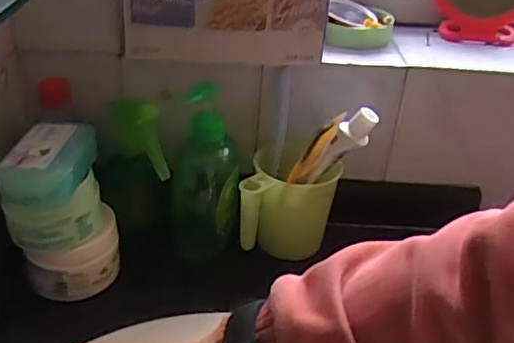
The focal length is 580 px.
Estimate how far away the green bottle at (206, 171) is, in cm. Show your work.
Edges: (210, 82), (204, 261)
Physical size ≈ 18.2 cm
Apparent size = √((210 - 204)² + (261 - 82)²) = 179 px
Distance from the camera = focal length × physical size / apparent size = 580 × 18.2 / 179 = 59.0 cm
